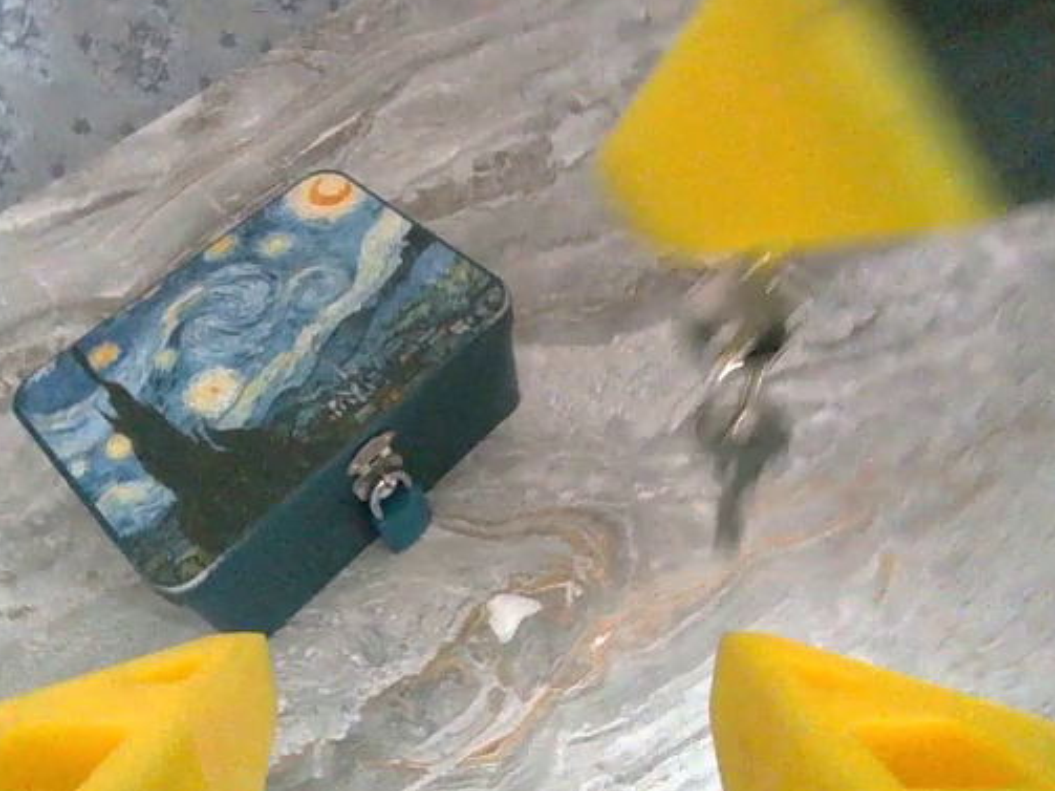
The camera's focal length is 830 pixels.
Operator: Locate the blue Starry-Night-print tin box with one point.
Robot: [261, 391]
Operator: Give the pixel coordinates of the grey marble tabletop.
Robot: [974, 391]
Operator: Where in the image do you see the small blue padlock, and how far from the camera (in cm)?
Robot: [399, 512], 34 centimetres
